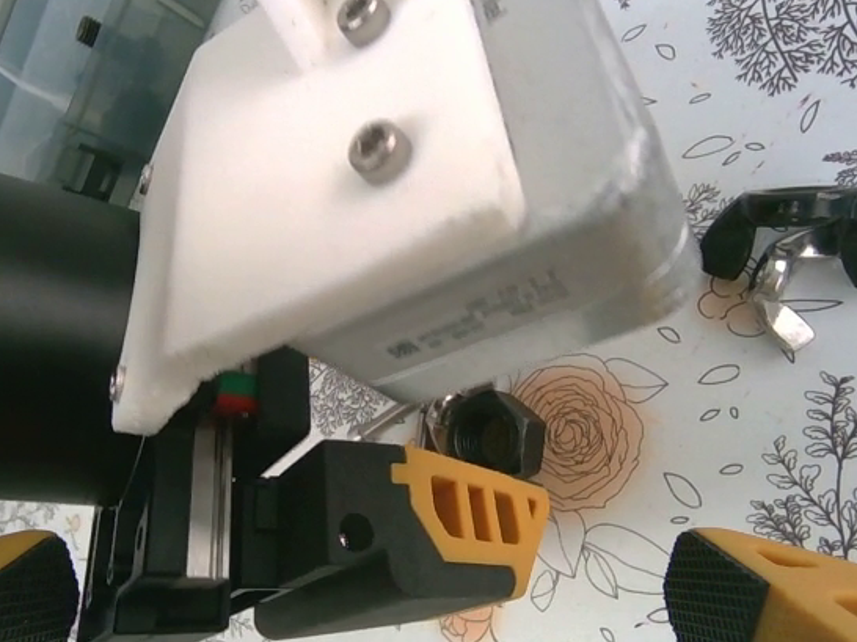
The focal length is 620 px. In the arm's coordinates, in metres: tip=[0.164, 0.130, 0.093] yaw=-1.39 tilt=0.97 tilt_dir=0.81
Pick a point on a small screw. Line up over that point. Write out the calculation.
Small screw: pixel (364, 14)
Where the gripper would land: (401, 558)
Gap right in the image ≈ 0.030 m (measured in the arm's xy plane; from this camera angle, the point appears left of the landing spot)
Gap up in the image ≈ 0.055 m
Image right, in the arm's axes = (cos(yaw), sin(yaw)) = (cos(-1.39), sin(-1.39)) = (0.180, -0.984)
Image up, in the arm's axes = (-sin(yaw), cos(yaw)) = (0.984, 0.180)
Move = gap right × image right + gap up × image up = 0.030 × (0.180, -0.984) + 0.055 × (0.984, 0.180) = (0.060, -0.020) m
Goal = tip + move = (0.164, 0.130) + (0.060, -0.020) = (0.224, 0.110) m
Length of the move = √(0.060² + (-0.020)²) = 0.063 m
Lined up before the move (within 0.02 m)? 0.063 ≥ 0.02, so no
